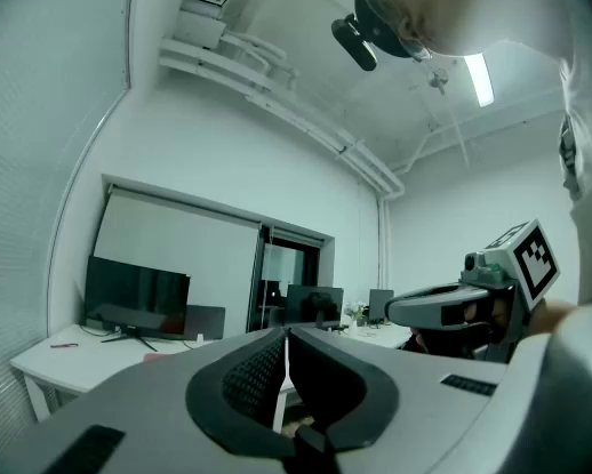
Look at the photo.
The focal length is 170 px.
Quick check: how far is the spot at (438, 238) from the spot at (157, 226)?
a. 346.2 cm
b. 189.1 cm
a
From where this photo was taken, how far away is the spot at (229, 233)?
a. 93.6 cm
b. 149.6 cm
b
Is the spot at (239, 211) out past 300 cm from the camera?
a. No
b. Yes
a
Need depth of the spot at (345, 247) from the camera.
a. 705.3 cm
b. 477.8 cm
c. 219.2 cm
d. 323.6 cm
c
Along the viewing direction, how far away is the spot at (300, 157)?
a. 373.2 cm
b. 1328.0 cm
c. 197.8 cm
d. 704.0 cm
c
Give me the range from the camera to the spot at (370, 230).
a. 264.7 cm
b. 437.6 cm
a
